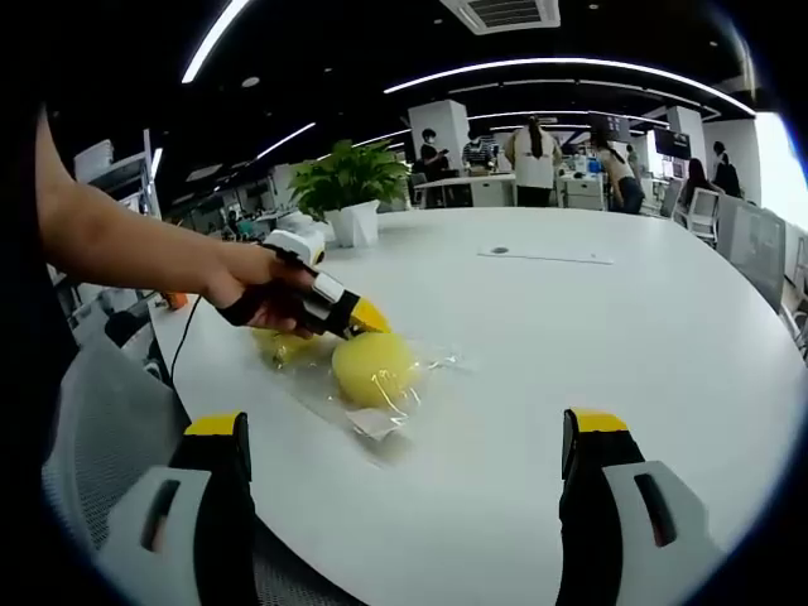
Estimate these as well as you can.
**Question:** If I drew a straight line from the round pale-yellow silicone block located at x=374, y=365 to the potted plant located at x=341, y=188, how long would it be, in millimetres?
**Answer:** 618 millimetres

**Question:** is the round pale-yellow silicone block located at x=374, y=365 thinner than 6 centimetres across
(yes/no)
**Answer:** no

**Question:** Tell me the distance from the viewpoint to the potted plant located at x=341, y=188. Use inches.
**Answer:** 27.6 inches

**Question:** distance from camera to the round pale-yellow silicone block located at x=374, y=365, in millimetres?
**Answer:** 232 millimetres

